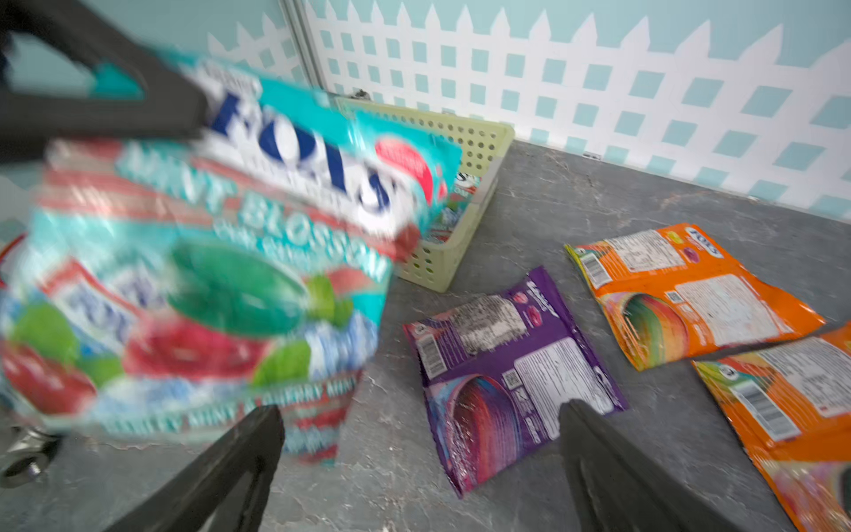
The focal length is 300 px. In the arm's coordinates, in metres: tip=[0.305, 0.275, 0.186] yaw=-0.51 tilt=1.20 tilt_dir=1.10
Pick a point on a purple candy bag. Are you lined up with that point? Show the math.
Purple candy bag: at (509, 361)
Where the gripper would land if lowered vertically: (441, 498)
Error right in the image ≈ 0.064 m
Error up in the image ≈ 0.086 m
Image right, in the arm's axes = (cos(yaw), sin(yaw)) = (cos(-0.51), sin(-0.51)) = (0.873, -0.488)
Image up, in the arm's axes = (-sin(yaw), cos(yaw)) = (0.488, 0.873)
Move = error right · image right + error up · image up = 0.064 · (0.873, -0.488) + 0.086 · (0.488, 0.873) = (0.098, 0.044) m
Target = tip + move = (0.305, 0.275) + (0.098, 0.044) = (0.403, 0.319) m
Distance to move = √(0.098² + 0.044²) = 0.107 m
Lined up (within 0.02 m)? 0.107 ≥ 0.02, so no
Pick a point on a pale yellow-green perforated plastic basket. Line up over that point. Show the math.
Pale yellow-green perforated plastic basket: at (483, 137)
Where the gripper would land if lowered vertically: (441, 498)
Error right in the image ≈ 0.073 m
Error up in the image ≈ 0.355 m
Image right, in the arm's axes = (cos(yaw), sin(yaw)) = (cos(-0.51), sin(-0.51)) = (0.873, -0.488)
Image up, in the arm's axes = (-sin(yaw), cos(yaw)) = (0.488, 0.873)
Move = error right · image right + error up · image up = 0.073 · (0.873, -0.488) + 0.355 · (0.488, 0.873) = (0.237, 0.274) m
Target = tip + move = (0.305, 0.275) + (0.237, 0.274) = (0.542, 0.549) m
Distance to move = √(0.237² + 0.274²) = 0.362 m
Lined up before the move (within 0.02 m)? 0.362 ≥ 0.02, so no
